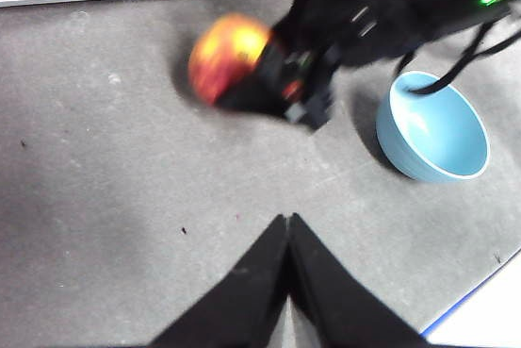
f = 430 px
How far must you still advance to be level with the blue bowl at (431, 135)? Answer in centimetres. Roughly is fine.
34
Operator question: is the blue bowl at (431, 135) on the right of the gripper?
Yes.
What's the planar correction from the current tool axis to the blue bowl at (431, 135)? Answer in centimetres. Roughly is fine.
right by 16 and down by 11
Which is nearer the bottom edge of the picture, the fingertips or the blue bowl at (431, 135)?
The fingertips.
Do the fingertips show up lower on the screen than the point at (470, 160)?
Yes.
